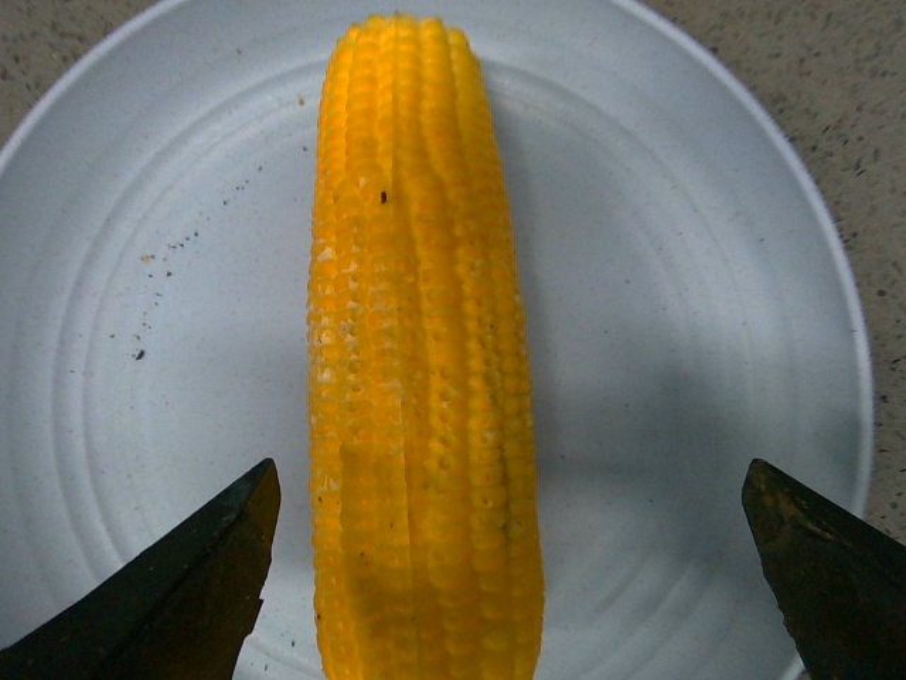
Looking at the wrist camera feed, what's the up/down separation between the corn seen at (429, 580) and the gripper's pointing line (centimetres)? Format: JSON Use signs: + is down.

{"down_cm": 1.8}

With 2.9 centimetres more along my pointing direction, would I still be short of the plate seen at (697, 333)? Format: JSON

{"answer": true}

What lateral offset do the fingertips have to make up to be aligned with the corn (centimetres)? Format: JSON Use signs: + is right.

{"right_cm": -1.2}

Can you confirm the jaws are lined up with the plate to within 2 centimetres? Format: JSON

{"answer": false}

